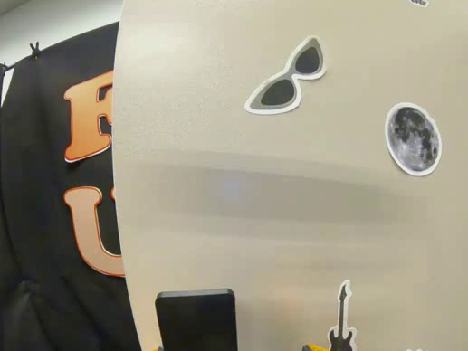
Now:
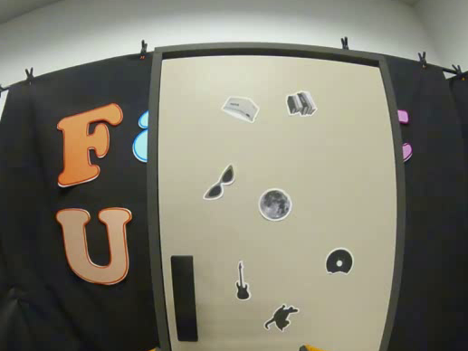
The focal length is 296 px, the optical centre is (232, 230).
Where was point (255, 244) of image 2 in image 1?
[370, 222]
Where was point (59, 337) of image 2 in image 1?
[77, 340]
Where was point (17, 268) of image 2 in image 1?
[26, 260]
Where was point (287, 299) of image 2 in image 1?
[417, 333]
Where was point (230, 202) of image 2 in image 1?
[311, 125]
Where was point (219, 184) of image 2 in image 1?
[283, 88]
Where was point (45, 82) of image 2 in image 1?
[52, 54]
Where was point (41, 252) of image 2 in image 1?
[51, 241]
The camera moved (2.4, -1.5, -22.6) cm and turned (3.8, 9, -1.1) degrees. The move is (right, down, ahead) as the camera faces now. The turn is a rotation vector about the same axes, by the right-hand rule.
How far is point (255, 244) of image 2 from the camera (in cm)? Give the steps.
Same point in image 1: (370, 222)
Lens distortion: too large to triangulate
Depth: about 40.1 cm
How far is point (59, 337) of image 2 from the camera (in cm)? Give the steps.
Same point in image 1: (77, 340)
Lens distortion: too large to triangulate
Depth: about 91.5 cm
